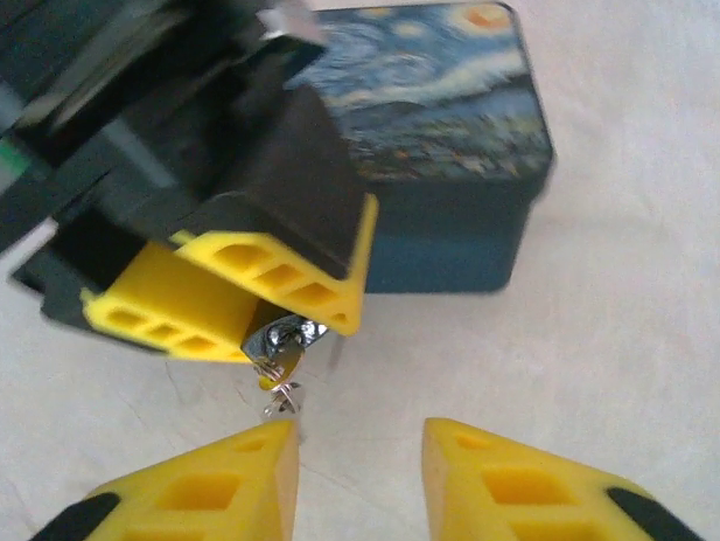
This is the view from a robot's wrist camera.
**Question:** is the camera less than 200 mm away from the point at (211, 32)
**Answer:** yes

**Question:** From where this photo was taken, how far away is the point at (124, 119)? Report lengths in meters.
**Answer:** 0.076 m

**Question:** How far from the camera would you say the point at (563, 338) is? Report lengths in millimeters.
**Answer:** 196 mm

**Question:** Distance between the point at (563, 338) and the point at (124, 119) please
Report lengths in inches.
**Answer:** 7.2 in

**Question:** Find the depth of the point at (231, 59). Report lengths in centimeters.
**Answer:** 9.4 cm

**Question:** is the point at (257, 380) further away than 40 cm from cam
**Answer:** no

